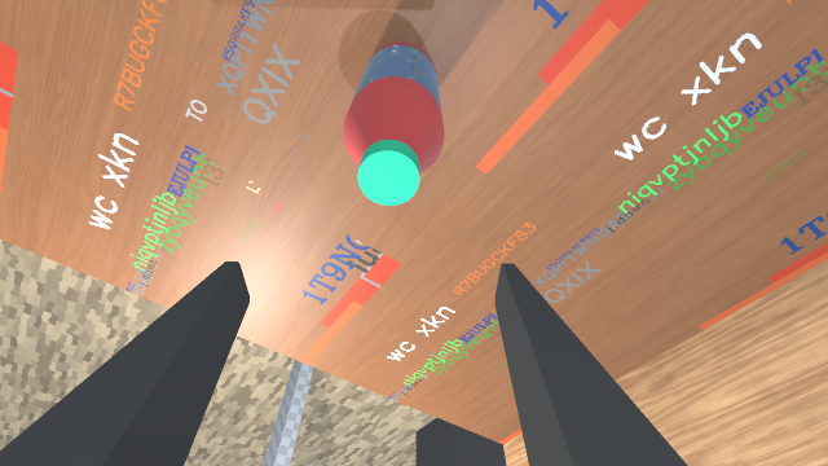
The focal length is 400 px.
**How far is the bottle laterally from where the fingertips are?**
Right: 0.3 cm.

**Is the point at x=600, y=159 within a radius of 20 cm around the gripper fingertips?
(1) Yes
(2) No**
2

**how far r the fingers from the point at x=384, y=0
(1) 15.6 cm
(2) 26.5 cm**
2

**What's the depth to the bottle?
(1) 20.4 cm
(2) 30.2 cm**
1

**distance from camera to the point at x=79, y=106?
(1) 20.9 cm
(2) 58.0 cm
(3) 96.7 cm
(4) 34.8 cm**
4

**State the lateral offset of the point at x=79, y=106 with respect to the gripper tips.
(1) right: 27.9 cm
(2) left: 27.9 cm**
2

